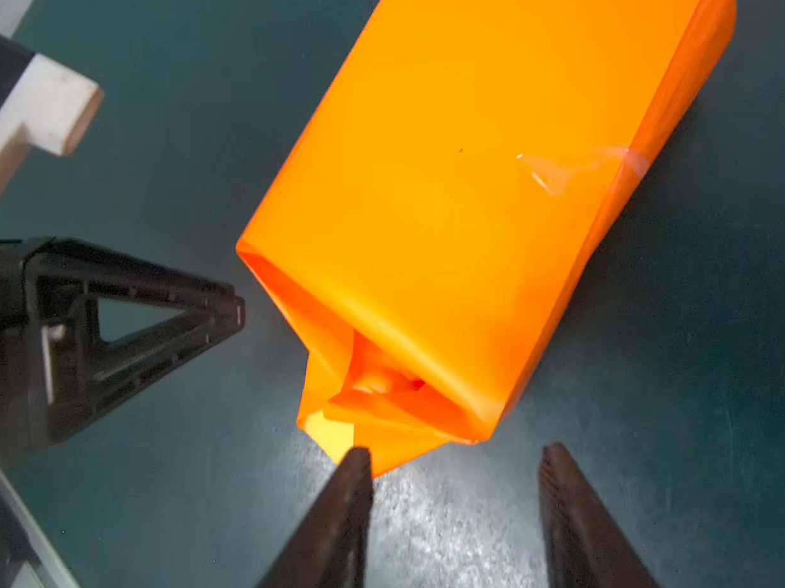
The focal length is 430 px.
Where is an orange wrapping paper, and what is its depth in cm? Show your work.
Location: (546, 37)
Edges: (347, 57), (615, 215)
Apparent size = sqrt((615 - 347)^2 + (215 - 57)^2) = 311 px
True size ≈ 14.4 cm
Distance = focal length * true size / apparent size = 430 * 14.4 / 311 = 19.9 cm
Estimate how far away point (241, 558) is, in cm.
24.8
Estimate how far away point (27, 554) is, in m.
0.296
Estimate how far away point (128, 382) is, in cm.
18.9
